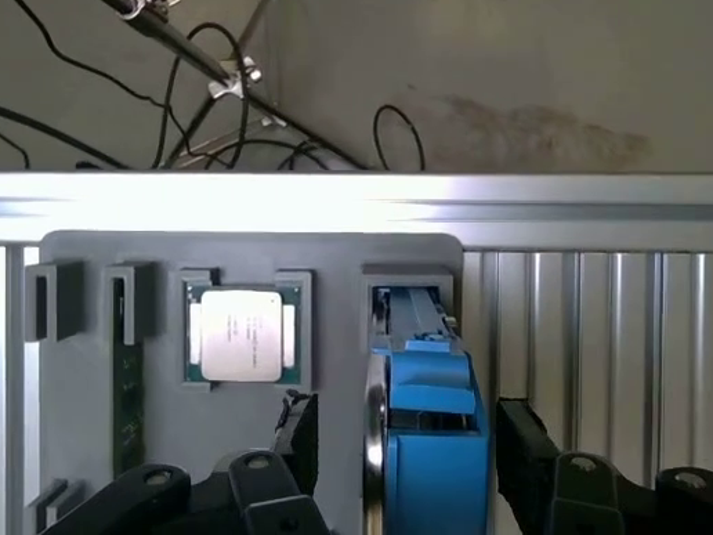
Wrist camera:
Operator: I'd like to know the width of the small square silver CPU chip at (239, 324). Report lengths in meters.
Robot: Roughly 0.04 meters.
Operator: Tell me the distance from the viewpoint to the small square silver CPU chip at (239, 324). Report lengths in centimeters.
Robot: Roughly 25 centimeters.
